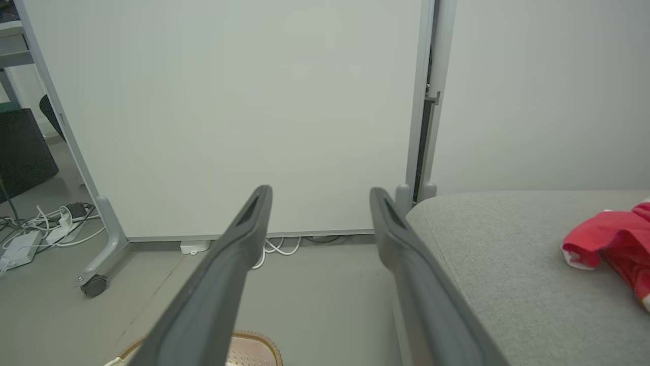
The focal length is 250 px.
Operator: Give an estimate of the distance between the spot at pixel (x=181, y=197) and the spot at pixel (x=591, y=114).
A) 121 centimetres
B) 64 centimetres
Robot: A
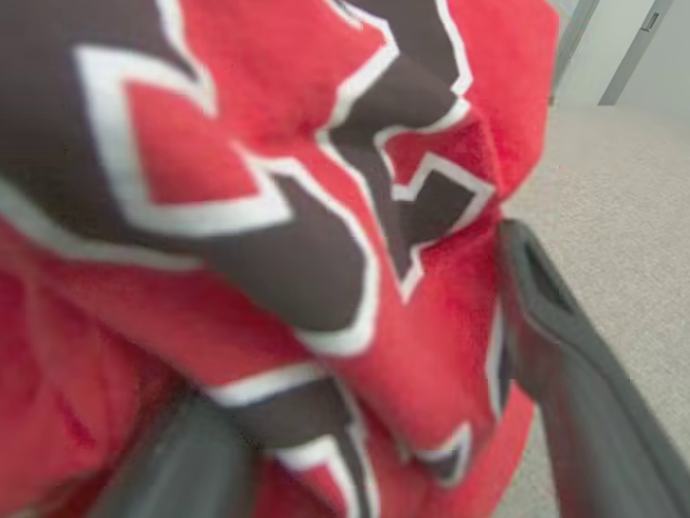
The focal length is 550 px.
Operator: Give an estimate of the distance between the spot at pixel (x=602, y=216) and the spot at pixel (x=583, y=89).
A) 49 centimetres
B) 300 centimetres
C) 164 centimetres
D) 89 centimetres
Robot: D
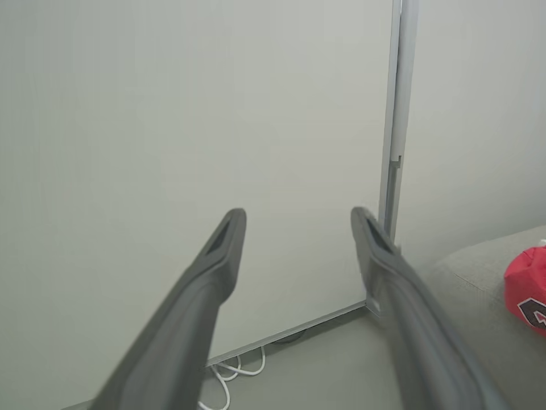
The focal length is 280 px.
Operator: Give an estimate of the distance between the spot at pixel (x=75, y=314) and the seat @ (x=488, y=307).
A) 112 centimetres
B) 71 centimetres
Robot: B
